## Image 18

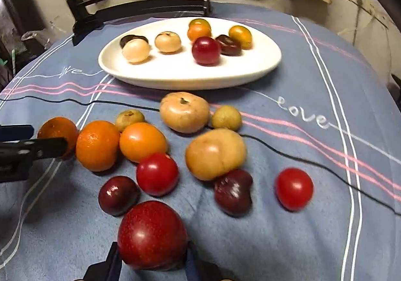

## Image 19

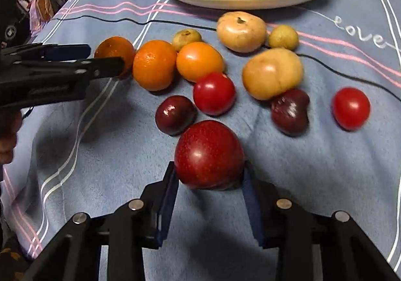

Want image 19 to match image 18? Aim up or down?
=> up
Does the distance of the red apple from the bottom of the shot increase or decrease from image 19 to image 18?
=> decrease
